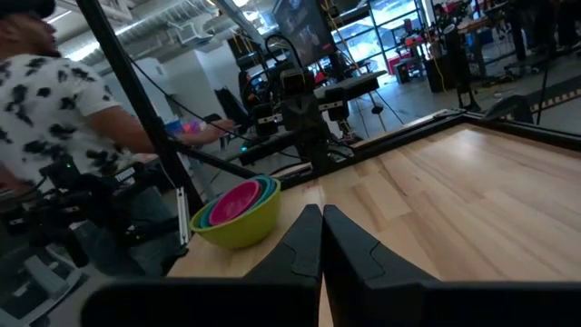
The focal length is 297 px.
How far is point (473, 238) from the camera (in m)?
0.35
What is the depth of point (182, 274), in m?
0.56
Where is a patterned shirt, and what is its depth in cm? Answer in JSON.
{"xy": [55, 101], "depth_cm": 82.5}
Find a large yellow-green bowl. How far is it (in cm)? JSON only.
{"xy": [243, 228], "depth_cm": 50.3}
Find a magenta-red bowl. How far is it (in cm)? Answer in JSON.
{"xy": [233, 200], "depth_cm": 59.0}
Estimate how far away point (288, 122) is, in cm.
57.0
